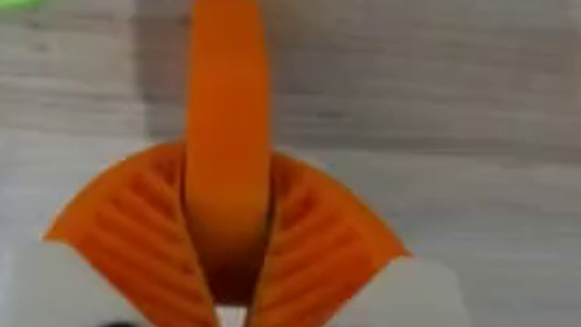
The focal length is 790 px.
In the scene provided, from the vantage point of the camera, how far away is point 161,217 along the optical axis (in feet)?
0.576

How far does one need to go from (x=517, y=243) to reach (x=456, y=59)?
0.266 ft

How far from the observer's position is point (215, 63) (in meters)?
0.194

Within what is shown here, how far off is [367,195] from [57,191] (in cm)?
10.8

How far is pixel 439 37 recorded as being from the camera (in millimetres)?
245

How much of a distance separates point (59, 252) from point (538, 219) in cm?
18.5

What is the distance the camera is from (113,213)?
175 mm

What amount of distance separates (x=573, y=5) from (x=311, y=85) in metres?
0.081

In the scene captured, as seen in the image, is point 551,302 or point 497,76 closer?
point 497,76

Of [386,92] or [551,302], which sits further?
[551,302]

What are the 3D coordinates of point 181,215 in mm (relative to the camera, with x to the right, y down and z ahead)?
(-25, 12, 177)

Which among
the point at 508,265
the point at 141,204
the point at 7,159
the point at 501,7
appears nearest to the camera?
the point at 141,204

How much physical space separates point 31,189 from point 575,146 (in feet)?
0.604

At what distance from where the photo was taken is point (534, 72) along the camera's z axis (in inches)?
10.01

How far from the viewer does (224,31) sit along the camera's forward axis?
0.659 ft

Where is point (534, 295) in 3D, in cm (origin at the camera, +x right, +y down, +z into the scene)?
(9.1, 5.0, 30.9)

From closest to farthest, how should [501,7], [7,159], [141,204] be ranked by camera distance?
[141,204], [501,7], [7,159]

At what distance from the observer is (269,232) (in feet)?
0.591

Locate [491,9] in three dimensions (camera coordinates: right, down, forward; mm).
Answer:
(59, -46, 241)

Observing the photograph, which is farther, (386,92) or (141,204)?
(386,92)

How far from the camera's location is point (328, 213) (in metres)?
0.177

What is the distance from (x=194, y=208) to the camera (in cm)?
18.2

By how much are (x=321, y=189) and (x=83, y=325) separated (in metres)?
0.063
